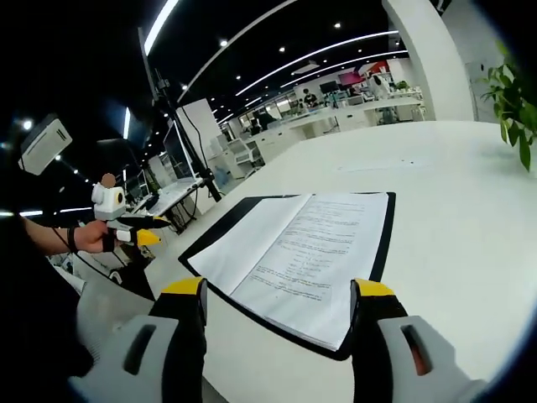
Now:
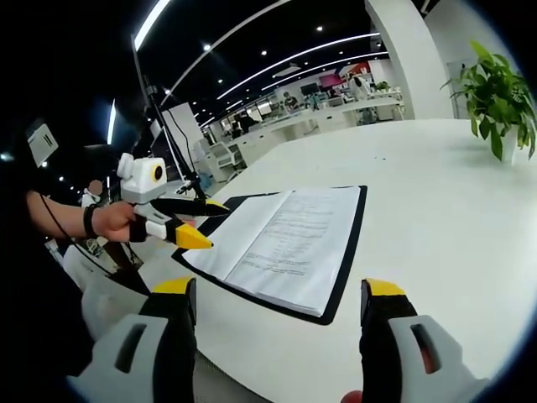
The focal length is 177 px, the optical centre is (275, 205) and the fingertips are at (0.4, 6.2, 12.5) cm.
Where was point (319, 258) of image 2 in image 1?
[341, 280]
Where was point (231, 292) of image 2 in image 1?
[237, 310]
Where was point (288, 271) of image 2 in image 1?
[303, 294]
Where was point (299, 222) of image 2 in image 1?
[319, 232]
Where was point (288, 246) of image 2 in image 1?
[305, 262]
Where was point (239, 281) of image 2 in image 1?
[246, 299]
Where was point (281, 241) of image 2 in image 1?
[297, 255]
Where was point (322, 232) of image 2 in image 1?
[346, 246]
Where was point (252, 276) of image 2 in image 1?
[261, 295]
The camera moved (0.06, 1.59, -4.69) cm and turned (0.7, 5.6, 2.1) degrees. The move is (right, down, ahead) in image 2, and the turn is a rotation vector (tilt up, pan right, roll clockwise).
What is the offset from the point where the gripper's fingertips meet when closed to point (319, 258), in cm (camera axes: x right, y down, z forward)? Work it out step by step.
In image 1: (341, 280)
Lens distortion: too large to triangulate
Depth by eye: about 25.4 cm
Right of the camera: about 6.7 cm
Down from the camera: about 8.1 cm
From the fingertips = (right, down, depth) - fingertips = (6.7, 8.1, 25.4) - (0.4, 6.2, 12.5) = (6.3, 1.9, 12.9) cm
Between the fingers? no
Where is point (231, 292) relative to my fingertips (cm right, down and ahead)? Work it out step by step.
In image 1: (237, 310)
Lens distortion: too large to triangulate
Depth by eye: about 27.1 cm
Right of the camera: about -7.6 cm
Down from the camera: about 15.0 cm
From the fingertips = (right, down, depth) - fingertips = (-7.6, 15.0, 27.1) - (0.4, 6.2, 12.5) = (-8.0, 8.8, 14.6) cm
Between the fingers? no
